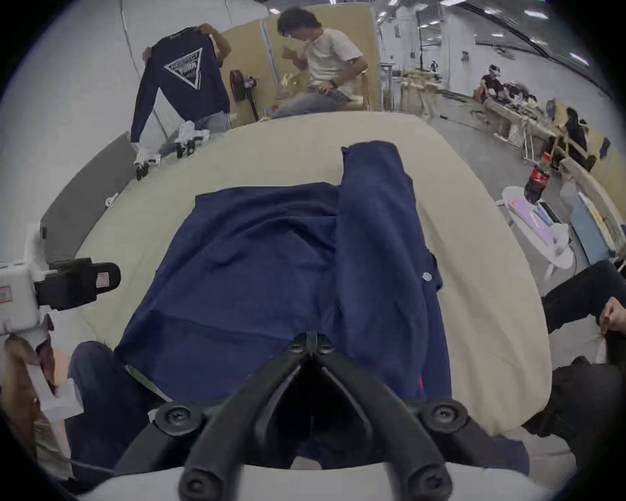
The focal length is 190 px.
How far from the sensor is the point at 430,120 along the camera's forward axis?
2018 millimetres

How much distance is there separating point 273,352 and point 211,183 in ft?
1.743

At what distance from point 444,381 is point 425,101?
3.672 meters

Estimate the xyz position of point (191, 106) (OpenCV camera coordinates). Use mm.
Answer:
(-931, -1123, 1030)

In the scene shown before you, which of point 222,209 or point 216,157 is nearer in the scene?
point 222,209

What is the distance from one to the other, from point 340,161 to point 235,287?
391 mm

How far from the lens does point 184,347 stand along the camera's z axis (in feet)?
0.689

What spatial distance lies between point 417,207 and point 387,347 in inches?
10.52

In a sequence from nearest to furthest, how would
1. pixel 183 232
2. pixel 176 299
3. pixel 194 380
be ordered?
pixel 194 380 → pixel 176 299 → pixel 183 232

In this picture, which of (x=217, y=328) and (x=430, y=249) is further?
(x=430, y=249)

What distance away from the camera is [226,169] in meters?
0.558

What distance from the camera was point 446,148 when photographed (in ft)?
1.574

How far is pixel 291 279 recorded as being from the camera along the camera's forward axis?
26.0 cm

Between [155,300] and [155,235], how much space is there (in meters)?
0.269

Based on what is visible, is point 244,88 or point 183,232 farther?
point 244,88

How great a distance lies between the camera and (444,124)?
1.903m

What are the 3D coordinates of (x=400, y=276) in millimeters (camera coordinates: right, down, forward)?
(95, 27, 196)

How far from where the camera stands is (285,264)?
277 mm

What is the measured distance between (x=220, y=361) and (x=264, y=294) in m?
0.108

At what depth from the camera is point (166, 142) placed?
1102mm

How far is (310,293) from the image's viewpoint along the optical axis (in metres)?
0.245

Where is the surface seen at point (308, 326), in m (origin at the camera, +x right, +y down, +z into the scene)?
(-0.006, 0.087, 0.212)

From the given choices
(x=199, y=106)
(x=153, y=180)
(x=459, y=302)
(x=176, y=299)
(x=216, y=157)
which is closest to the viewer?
(x=459, y=302)
